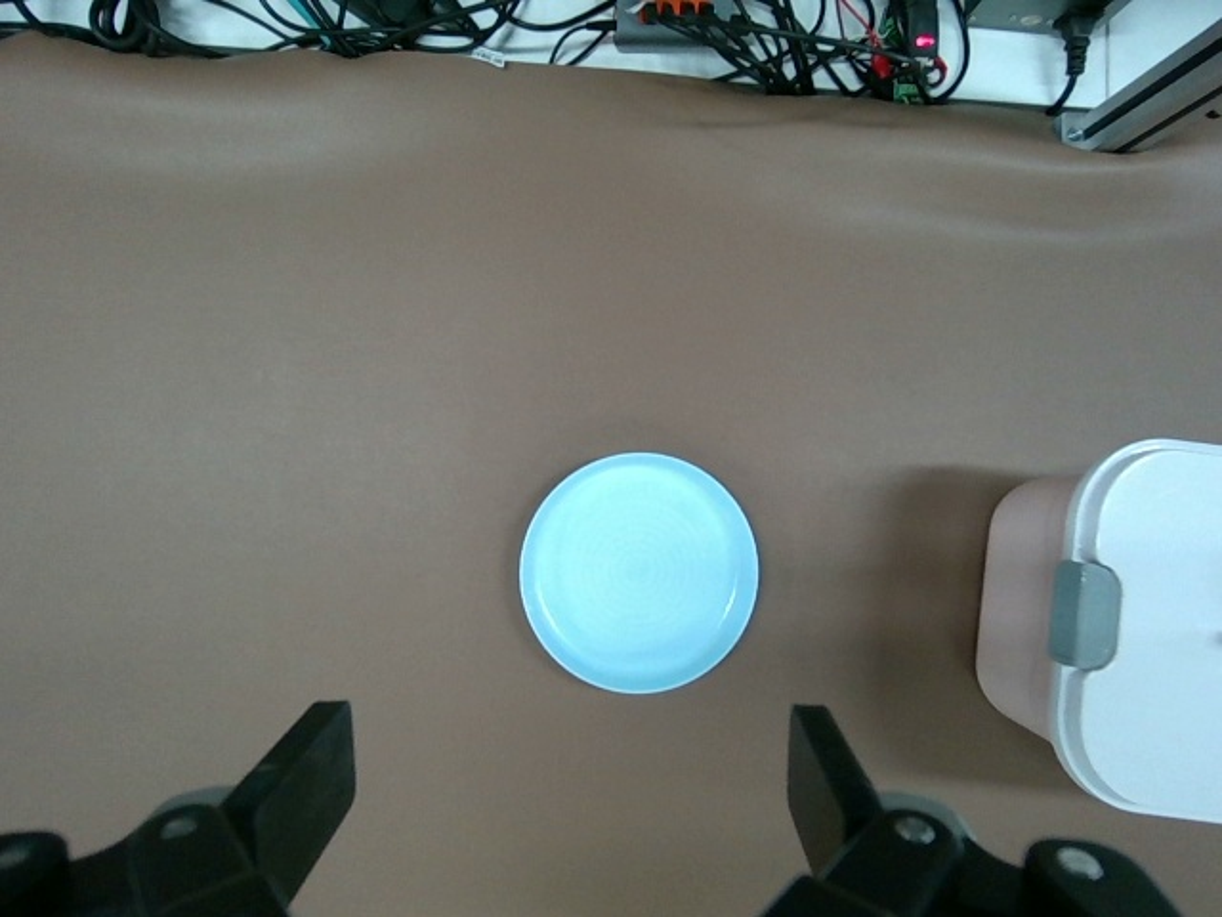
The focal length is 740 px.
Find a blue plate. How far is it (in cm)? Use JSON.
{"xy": [640, 572], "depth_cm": 58.7}
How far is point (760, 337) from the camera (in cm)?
61.0
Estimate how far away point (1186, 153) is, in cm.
64.1
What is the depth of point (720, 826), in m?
0.588
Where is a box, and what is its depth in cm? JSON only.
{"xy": [1146, 633], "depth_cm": 46.0}
